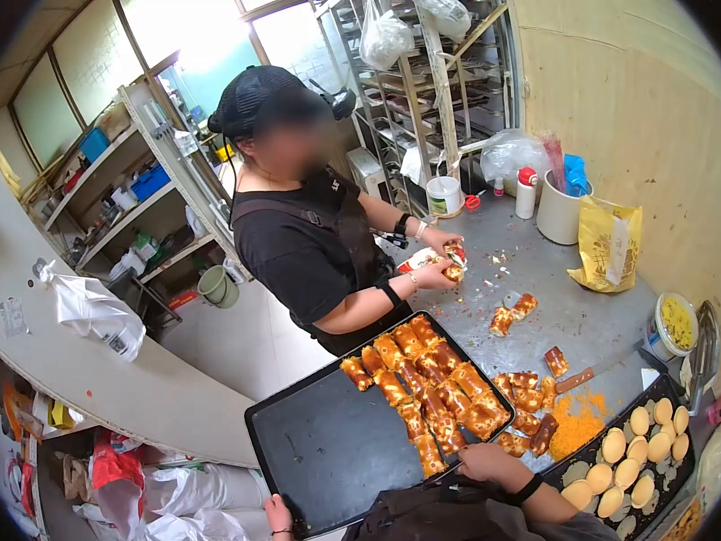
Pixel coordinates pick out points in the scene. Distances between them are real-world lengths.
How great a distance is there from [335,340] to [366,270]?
9.89 inches

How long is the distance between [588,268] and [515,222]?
351mm

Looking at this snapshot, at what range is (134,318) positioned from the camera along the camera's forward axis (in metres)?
0.700

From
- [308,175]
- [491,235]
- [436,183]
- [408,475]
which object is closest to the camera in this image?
[408,475]

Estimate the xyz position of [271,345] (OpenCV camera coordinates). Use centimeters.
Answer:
(-61.3, 51.5, 178.8)

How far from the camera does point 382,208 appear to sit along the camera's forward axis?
2.843 ft

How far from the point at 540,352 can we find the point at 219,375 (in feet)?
5.672

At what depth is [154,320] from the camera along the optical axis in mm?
2117

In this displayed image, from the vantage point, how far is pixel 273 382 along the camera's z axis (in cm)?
152.8

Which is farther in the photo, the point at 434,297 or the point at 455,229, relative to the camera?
the point at 455,229

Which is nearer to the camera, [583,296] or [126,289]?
[583,296]

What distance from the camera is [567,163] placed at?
682 mm

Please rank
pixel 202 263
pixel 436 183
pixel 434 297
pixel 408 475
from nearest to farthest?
pixel 408 475
pixel 434 297
pixel 436 183
pixel 202 263

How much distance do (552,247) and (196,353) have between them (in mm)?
2234

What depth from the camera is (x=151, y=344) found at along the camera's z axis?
1.299 m

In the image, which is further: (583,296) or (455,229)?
(455,229)

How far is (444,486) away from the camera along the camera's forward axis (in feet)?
1.237

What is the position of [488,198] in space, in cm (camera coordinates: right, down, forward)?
(52.6, -29.8, 102.7)

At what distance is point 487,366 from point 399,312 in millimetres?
296

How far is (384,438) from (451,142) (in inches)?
36.84

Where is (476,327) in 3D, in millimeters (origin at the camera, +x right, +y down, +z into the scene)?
(321, 156, 707)

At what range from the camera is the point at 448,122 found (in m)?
0.812

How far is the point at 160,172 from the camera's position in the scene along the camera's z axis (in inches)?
52.74
